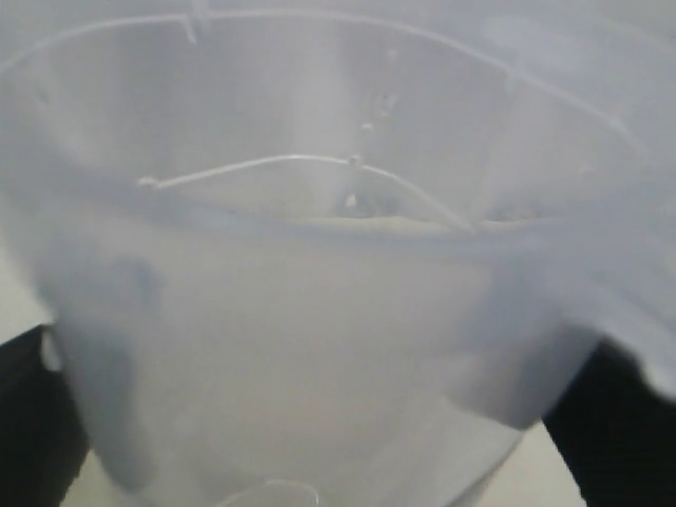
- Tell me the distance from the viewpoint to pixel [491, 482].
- Somewhere near 0.196 m.
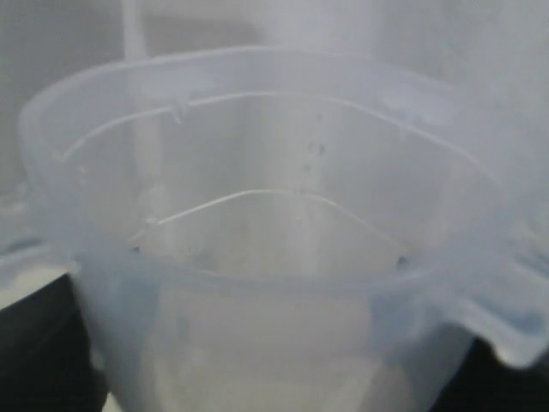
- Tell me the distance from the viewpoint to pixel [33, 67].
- Somewhere near 0.316 m.
